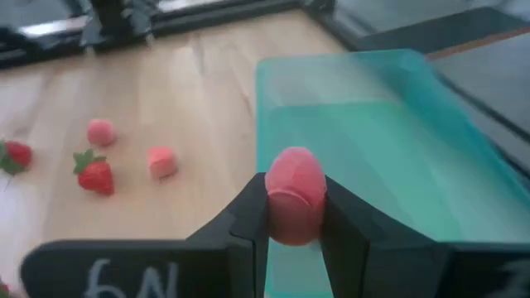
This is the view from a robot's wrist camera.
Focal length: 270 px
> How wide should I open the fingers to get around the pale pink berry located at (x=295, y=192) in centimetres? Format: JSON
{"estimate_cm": 1.9}
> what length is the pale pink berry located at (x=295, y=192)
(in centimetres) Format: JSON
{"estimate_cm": 3.6}
